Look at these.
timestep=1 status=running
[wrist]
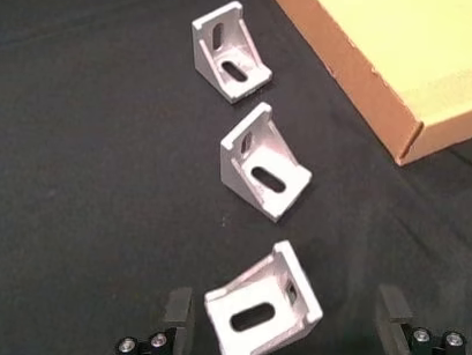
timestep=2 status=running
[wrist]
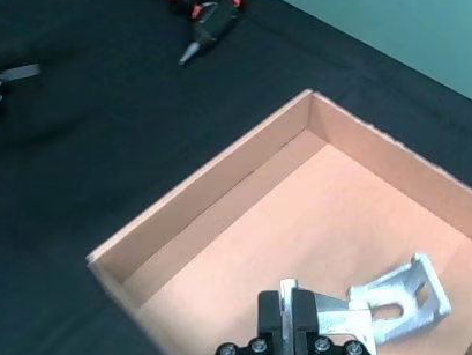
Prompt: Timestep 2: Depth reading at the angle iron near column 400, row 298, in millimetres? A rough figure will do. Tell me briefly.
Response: Close to 280 mm.

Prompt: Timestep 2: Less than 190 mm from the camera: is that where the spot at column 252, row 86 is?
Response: no

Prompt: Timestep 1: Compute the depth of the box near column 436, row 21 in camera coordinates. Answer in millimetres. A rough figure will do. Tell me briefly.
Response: Maybe 338 mm.

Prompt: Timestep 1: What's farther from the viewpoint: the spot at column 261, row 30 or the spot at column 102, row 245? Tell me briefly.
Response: The spot at column 261, row 30, by depth.

